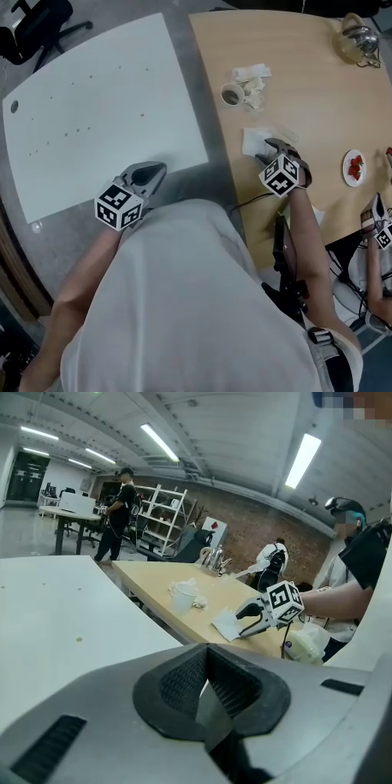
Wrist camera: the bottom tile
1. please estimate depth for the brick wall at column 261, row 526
I'd say 2966 millimeters.
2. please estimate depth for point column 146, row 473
I'd say 3549 millimeters.
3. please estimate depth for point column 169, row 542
I'd say 3639 millimeters.
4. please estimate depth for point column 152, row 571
I'd say 561 millimeters.
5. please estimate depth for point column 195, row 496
I'd say 3410 millimeters.
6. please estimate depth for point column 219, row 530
I'd say 2792 millimeters.
